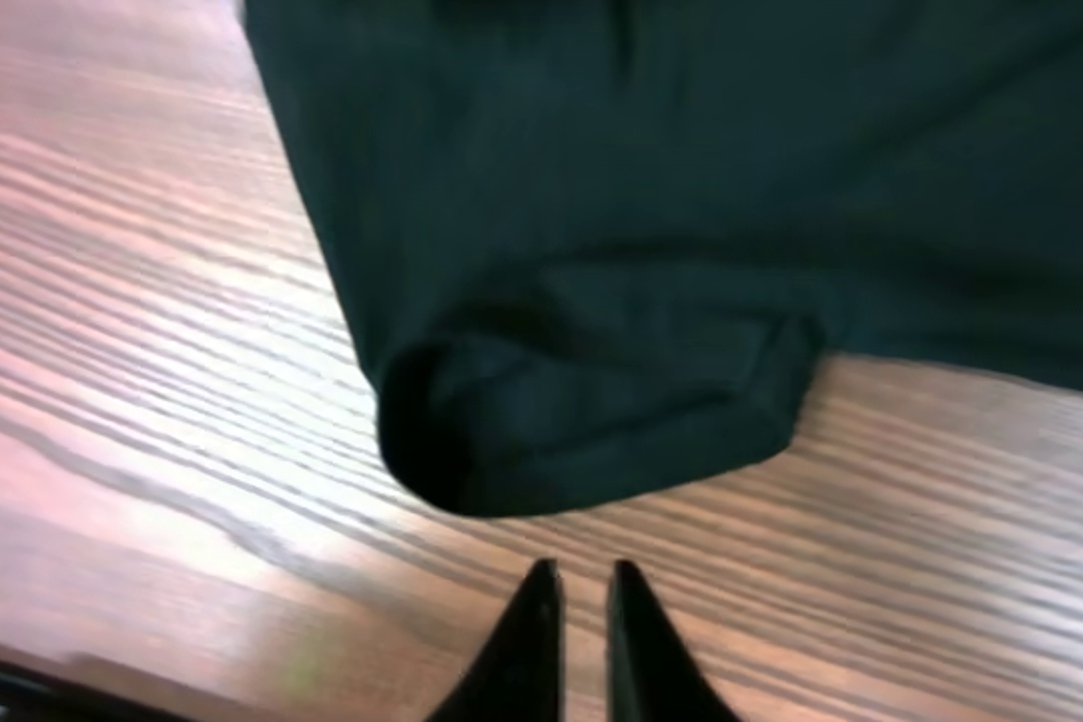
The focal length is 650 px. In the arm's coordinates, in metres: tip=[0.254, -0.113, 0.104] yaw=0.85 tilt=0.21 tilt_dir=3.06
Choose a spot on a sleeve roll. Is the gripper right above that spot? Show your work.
Sleeve roll: at (590, 402)
Where the gripper would land: (632, 374)
Gap right in the picture ≈ -0.014 m
Gap up in the picture ≈ -0.012 m
Picture right, in the arm's axes = (cos(yaw), sin(yaw)) = (cos(0.85), sin(0.85)) = (0.660, 0.751)
Picture up, in the arm's axes = (-sin(yaw), cos(yaw)) = (-0.751, 0.660)
Move = gap right × picture right + gap up × picture up = -0.014 × (0.660, 0.751) + (-0.012) × (-0.751, 0.660) = (0.000, -0.018) m
New position = tip + move = (0.254, -0.113) + (0.000, -0.018) = (0.254, -0.131) m
Length of the move = √(0.000² + (-0.018)²) = 0.018 m
Lined up (within 0.02 m)? 0.018 < 0.02, so yes
